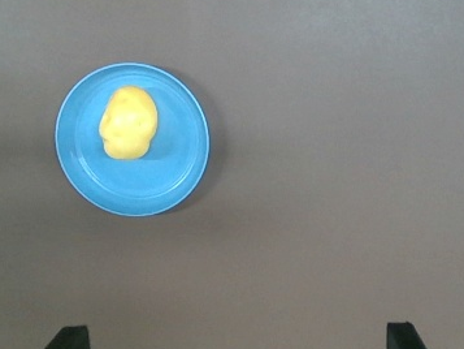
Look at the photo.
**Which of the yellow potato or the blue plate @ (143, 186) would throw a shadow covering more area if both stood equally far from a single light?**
The blue plate

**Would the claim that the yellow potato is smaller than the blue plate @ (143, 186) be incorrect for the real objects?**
No

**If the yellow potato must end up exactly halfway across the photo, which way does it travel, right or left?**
Right

